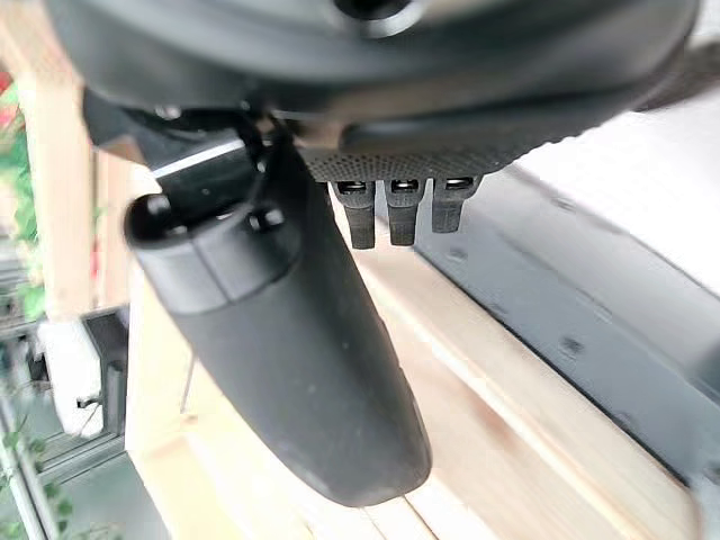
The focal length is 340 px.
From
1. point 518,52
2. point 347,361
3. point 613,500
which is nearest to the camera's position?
point 518,52

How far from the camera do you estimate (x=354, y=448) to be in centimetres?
8.2

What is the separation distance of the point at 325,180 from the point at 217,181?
35 millimetres

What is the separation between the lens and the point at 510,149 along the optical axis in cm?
6.7

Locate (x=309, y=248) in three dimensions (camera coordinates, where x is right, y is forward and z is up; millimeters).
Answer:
(-8, 59, 6)

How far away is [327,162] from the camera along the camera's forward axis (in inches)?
2.79

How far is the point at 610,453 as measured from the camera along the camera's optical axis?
0.594 ft

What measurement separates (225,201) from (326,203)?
0.020 m

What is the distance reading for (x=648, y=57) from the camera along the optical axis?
0.045 meters

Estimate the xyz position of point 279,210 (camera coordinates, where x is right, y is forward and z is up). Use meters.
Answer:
(-0.012, 0.054, 0.011)

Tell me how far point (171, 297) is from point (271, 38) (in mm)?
41

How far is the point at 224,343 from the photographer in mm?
59

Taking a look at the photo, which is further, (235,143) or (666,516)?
(666,516)

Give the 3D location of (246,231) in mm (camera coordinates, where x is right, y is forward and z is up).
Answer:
(-17, 52, 8)

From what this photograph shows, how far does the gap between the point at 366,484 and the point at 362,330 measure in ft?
0.153

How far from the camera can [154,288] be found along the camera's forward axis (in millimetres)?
58

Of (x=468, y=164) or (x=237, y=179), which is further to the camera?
(x=468, y=164)

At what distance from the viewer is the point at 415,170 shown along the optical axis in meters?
0.080

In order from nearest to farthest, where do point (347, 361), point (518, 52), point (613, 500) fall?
1. point (518, 52)
2. point (347, 361)
3. point (613, 500)

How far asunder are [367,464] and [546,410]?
0.139m

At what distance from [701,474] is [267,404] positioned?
0.885 feet

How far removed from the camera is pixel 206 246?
0.051m
